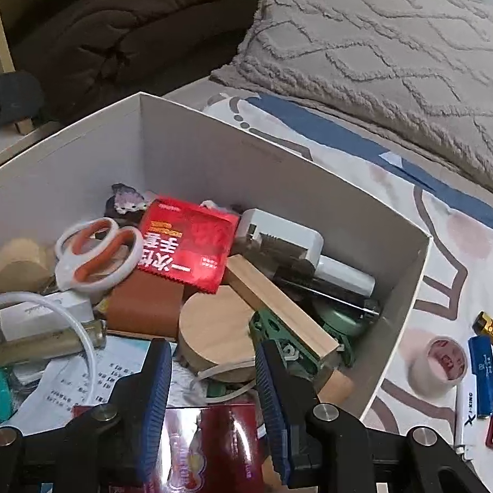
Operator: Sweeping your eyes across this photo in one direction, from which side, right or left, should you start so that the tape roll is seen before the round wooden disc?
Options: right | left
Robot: right
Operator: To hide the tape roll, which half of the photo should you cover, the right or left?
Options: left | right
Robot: right
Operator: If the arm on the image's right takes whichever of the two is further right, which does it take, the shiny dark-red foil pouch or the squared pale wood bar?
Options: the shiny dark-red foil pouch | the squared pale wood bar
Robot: the squared pale wood bar
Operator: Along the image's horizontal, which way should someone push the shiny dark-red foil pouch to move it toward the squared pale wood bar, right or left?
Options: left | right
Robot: right
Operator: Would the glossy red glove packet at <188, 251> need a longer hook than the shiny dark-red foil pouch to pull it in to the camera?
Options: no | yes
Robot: yes
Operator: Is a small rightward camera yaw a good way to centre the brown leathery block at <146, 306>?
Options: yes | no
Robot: no
